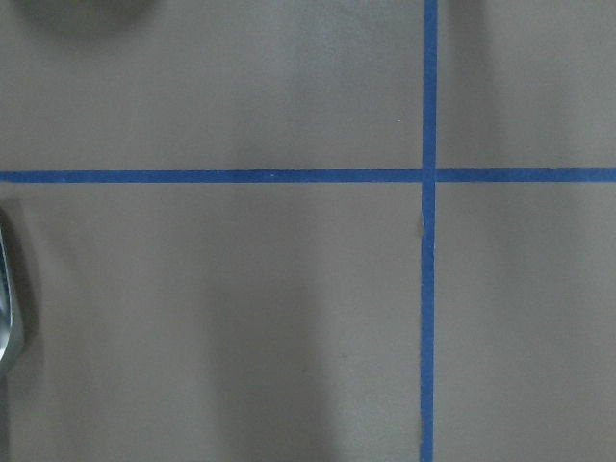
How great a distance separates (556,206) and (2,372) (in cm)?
44.1

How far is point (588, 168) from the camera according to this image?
1.060ft

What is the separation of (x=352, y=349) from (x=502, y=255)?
0.132 m

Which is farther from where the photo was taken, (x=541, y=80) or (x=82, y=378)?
(x=82, y=378)

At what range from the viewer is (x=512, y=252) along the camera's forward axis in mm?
328

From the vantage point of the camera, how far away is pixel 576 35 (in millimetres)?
324

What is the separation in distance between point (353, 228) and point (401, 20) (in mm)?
160

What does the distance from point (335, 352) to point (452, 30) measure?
0.846 ft

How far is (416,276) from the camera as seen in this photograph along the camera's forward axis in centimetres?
33.4

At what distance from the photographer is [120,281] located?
1.162ft

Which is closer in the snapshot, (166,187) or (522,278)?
(522,278)

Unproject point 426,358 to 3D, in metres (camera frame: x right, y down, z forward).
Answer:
(0.088, 0.097, 0.334)

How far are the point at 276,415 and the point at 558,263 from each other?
0.240 meters

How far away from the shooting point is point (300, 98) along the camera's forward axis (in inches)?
13.42

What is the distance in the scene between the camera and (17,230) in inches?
14.21

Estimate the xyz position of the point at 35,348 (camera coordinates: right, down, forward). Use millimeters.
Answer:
(-223, 97, 361)

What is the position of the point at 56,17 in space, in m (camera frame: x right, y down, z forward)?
(-0.204, -0.171, 0.357)

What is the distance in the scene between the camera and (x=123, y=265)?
13.93 inches

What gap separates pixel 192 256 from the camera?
349 mm

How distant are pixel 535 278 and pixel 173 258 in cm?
27.4
